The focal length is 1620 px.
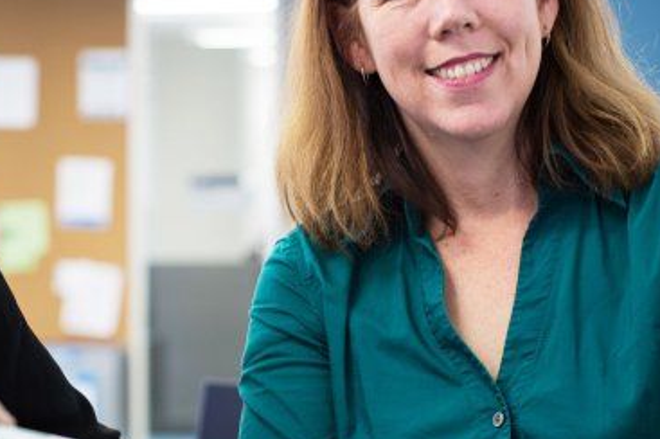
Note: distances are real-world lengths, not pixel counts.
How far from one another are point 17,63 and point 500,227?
733cm

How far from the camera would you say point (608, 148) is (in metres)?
1.67

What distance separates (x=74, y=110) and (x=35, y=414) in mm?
6929

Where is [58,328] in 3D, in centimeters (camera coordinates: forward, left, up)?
(876, 147, -59)

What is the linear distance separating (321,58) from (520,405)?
495mm

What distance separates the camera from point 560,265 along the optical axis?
5.37 feet

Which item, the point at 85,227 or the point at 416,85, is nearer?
the point at 416,85

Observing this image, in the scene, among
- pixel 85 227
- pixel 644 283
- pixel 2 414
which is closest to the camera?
pixel 2 414

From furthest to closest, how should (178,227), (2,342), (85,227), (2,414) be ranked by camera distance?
(178,227) → (85,227) → (2,342) → (2,414)

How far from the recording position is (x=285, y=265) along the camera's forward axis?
1.74m

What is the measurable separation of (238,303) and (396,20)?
7.88 m

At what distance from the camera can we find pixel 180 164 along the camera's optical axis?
46.5 feet

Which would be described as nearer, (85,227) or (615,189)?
(615,189)

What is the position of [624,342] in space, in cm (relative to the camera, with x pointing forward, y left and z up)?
(157, -28, -12)

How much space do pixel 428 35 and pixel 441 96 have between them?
65mm

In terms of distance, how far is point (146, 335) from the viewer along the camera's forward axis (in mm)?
9265

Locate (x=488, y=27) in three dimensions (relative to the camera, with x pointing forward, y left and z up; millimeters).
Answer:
(1680, -163, 198)

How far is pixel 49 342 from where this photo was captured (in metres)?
8.72

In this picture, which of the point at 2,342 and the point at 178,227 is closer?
the point at 2,342

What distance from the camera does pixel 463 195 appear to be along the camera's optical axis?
177 centimetres

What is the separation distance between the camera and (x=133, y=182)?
28.6ft

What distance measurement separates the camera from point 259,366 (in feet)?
5.58

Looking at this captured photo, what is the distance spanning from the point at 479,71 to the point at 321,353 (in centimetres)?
34
